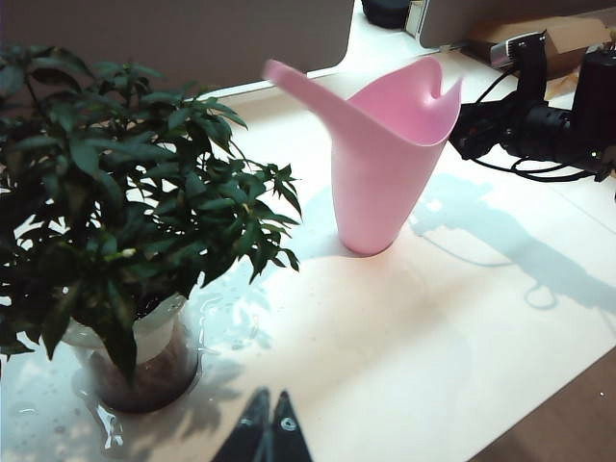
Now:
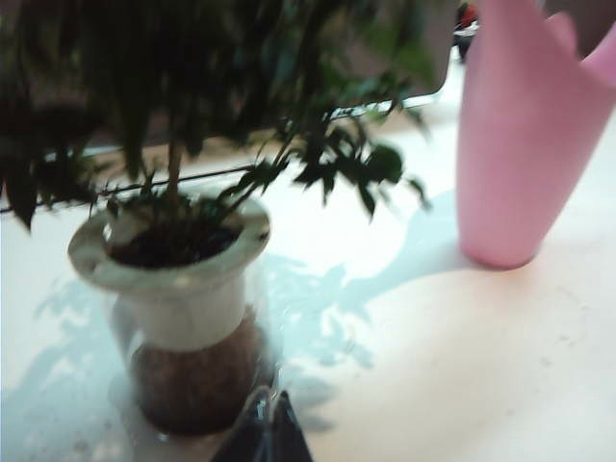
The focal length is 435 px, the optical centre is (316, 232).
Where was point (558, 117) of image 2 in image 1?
[395, 171]
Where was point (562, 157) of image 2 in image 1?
[401, 192]
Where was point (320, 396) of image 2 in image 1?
[232, 373]
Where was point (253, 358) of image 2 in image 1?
[182, 356]
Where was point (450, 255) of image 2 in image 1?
[333, 246]
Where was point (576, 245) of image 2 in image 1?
[424, 232]
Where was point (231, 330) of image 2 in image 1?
[165, 345]
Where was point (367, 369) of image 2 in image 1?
[266, 349]
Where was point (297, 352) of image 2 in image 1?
[215, 340]
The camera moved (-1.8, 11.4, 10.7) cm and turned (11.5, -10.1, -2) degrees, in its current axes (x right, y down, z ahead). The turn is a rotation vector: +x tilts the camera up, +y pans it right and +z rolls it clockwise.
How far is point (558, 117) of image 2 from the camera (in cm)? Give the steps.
In image 1: (395, 171)
Lens distortion: small
With the camera's turn undone = (395, 171) rotated by (-11.5, 10.1, 2) degrees = (478, 262)
Parallax in y = 262 - 117 = 145 px
Pixels from centre = 262 - 232 = 30 px
Depth = (focal length * move down - pixels from centre * move ahead) / parallax = (435 * 11.4 - 30 * 10.7) / 145 = (4959 - 321) / 145 = 4638 / 145 = 32.0 cm
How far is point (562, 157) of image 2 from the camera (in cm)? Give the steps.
In image 1: (401, 192)
Lens distortion: small
With the camera's turn undone = (401, 192) rotated by (-11.5, 10.1, 2) degrees = (485, 285)
Parallax in y = 285 - 157 = 128 px
Pixels from centre = 285 - 232 = 53 px
Depth = (focal length * move down - pixels from centre * move ahead) / parallax = (435 * 11.4 - 53 * 10.7) / 128 = (4959 - 567.1) / 128 = 4391.9 / 128 = 34.3 cm
